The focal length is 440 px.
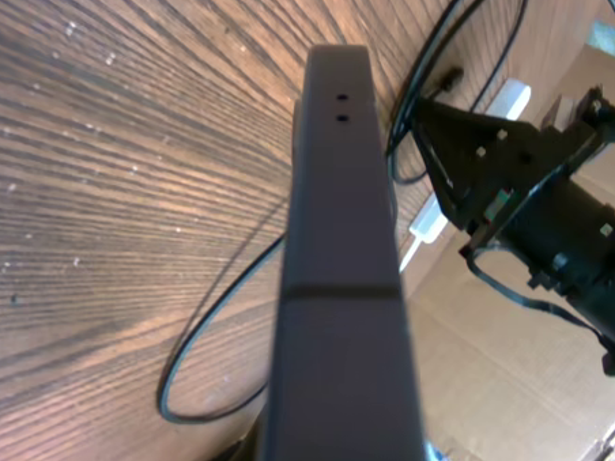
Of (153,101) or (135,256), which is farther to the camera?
(135,256)

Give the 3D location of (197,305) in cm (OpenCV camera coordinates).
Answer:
(-5.7, 4.0, 23.7)

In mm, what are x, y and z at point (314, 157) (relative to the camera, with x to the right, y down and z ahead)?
(1, -12, 75)

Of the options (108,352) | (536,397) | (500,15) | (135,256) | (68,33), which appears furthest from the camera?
(536,397)

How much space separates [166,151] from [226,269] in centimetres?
9.4

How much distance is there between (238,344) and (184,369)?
54 mm

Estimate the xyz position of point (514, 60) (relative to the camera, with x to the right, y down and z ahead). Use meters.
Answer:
(0.217, -0.178, 0.449)

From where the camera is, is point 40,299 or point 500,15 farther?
point 500,15

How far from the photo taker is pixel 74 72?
0.12m

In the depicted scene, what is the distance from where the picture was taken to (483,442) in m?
0.07

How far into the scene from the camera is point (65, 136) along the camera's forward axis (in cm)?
12.6

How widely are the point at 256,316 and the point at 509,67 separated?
0.36 meters

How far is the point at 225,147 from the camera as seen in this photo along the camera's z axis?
0.591ft

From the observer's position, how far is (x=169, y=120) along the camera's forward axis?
0.494ft

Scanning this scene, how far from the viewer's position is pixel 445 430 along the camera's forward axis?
844 mm

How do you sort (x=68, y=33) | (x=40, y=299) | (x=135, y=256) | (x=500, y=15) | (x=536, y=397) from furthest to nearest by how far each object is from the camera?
(x=536, y=397) → (x=500, y=15) → (x=135, y=256) → (x=40, y=299) → (x=68, y=33)

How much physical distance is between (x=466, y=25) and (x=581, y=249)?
16.8 centimetres

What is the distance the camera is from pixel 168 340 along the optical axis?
0.768 feet

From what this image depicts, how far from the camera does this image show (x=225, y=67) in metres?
0.16

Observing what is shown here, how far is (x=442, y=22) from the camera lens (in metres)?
0.26

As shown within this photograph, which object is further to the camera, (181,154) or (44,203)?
(181,154)

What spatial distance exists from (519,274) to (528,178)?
64.6 cm

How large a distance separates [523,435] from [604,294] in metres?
0.21
